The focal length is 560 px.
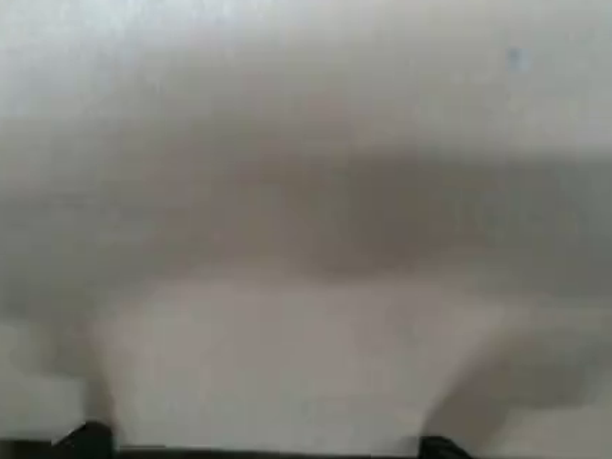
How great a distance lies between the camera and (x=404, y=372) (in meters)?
0.126

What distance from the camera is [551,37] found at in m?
0.109

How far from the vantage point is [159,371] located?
0.131m

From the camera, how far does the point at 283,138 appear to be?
0.383ft

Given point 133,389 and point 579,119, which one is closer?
point 579,119

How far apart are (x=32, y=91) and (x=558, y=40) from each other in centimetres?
10.9

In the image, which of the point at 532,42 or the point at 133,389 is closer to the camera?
the point at 532,42

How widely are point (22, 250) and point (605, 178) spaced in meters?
0.129

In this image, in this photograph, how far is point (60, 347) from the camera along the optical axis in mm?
131

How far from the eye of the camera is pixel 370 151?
116 millimetres

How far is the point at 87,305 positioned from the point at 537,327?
10.2 centimetres

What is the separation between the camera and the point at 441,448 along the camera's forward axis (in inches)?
4.75

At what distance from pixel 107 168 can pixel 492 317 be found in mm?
91

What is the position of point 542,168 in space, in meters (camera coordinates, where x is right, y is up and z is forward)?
(0.049, 0.013, 0.115)

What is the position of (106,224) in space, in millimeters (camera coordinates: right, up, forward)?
(-45, 1, 124)

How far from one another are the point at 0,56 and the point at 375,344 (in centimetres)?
10.3

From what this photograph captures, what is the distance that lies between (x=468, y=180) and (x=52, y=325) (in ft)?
0.331

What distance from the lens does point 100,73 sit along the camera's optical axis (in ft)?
0.382

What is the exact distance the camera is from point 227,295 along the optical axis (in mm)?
125

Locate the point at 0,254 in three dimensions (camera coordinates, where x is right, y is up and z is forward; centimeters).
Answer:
(-7.0, -0.6, 12.7)
